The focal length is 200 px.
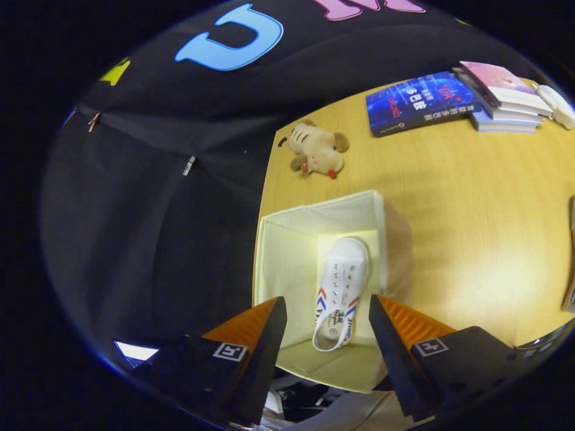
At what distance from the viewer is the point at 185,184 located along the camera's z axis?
0.87 metres

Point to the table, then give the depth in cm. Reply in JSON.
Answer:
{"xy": [478, 209], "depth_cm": 20.9}

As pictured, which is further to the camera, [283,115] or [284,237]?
[283,115]

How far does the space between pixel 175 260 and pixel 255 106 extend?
81.4 cm

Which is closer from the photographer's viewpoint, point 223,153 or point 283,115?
point 283,115

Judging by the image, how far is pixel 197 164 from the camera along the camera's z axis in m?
0.93

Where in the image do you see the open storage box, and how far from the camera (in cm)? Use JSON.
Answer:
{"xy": [283, 239], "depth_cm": 34.3}

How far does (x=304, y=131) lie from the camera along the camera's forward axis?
19.62 inches

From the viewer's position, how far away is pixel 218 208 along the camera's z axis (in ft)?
3.14

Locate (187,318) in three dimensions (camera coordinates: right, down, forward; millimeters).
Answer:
(-499, 523, 702)

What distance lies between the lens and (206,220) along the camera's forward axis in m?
0.91

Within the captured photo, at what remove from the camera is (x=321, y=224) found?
0.32 meters

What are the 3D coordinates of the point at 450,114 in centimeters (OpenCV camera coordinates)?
(31.0, -24.8, 24.2)

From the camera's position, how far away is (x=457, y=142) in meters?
0.26

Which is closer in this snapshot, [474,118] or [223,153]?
[474,118]

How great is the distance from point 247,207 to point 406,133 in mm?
866

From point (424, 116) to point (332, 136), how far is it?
235mm

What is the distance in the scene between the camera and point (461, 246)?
218 millimetres

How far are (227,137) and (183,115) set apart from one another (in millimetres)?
272
